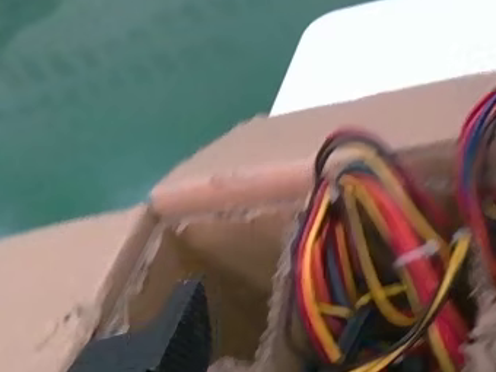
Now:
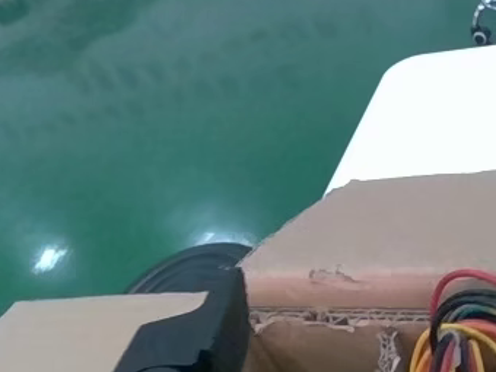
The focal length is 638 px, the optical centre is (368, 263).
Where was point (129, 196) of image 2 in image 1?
[73, 183]
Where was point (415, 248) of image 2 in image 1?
[293, 150]
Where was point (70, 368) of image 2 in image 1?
[29, 280]
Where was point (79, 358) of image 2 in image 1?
[35, 272]
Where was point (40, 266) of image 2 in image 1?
out of view
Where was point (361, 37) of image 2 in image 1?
[288, 2]
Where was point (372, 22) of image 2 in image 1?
out of view
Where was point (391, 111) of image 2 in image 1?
[310, 66]
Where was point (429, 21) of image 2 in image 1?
out of view
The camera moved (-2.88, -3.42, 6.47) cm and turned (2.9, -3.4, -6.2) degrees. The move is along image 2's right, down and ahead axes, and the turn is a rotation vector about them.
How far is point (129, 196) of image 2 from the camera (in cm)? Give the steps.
Same point in image 1: (73, 183)
Lens distortion: small
With the camera's turn undone = (73, 183) rotated by (-2.9, 3.4, 6.2) degrees = (128, 189)
Shift in y = 189 - 196 = -7 px, too small to triangulate
Depth by eye ≈ 223.0 cm
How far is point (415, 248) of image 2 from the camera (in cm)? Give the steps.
Same point in image 1: (293, 150)
Lens distortion: small
With the camera's turn undone = (293, 150) rotated by (-2.9, 3.4, 6.2) degrees = (342, 178)
Shift in x = 342 - 415 = -73 px
Pixels from centre = 342 - 368 = -26 px
Depth = (focal length × move right - pixels from centre × move ahead) / shift = (638 × (-2.88) - (-26) × 6.47) / (-73) = (-1837.44 - (-168.22)) / (-73) = -1669.22 / (-73) = 22.9 cm
